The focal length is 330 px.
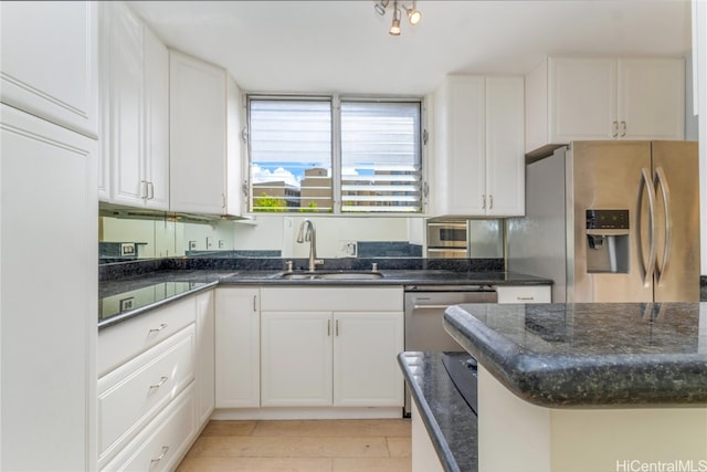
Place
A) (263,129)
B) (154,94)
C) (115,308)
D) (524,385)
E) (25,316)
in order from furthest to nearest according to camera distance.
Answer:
1. (263,129)
2. (154,94)
3. (115,308)
4. (25,316)
5. (524,385)

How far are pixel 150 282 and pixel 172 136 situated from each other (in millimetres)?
670

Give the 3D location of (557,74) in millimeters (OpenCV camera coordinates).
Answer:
(1045, -827, 1696)

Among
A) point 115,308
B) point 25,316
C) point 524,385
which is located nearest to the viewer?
point 524,385

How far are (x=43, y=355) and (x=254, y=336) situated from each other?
1088mm

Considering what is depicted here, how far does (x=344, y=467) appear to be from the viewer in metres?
1.37

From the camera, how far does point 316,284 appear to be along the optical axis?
1.67 meters

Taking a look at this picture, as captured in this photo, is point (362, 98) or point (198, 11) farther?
point (362, 98)

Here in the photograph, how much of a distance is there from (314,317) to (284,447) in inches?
22.8

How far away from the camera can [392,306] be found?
5.52 ft

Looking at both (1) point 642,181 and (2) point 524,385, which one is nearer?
(2) point 524,385

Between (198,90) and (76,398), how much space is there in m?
1.38

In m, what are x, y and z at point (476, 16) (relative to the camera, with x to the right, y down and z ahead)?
(0.49, -0.87, 1.32)

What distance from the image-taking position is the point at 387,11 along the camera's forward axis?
126 cm

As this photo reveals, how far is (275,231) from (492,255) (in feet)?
4.63

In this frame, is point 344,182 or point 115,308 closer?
point 115,308

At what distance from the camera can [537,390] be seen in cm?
22

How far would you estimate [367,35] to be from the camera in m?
1.42

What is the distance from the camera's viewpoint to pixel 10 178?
0.54m

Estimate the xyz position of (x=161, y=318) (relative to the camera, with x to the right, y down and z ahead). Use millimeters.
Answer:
(-672, 290, 1159)

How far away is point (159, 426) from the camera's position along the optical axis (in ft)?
3.79

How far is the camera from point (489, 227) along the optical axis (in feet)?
7.12

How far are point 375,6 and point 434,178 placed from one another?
3.35 ft
